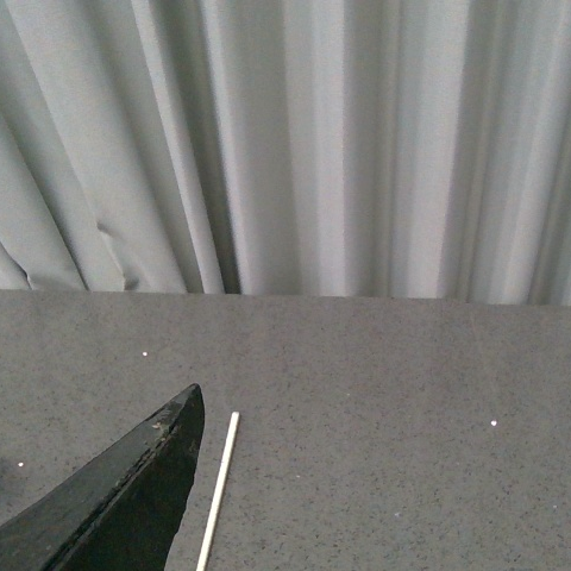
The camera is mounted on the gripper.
Report the horizontal and vertical correction that brings the gripper in line with the chopstick at [217, 495]. -> Left by 12.3 cm / down by 28.6 cm
Range to the chopstick at [217, 495]? -> Roughly 40.6 cm
